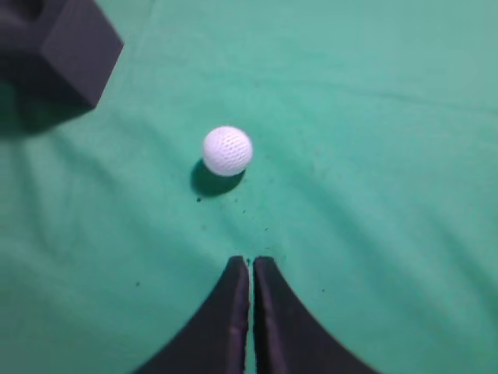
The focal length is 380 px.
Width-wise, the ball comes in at 3.9 centimetres.
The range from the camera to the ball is 28.7 centimetres.
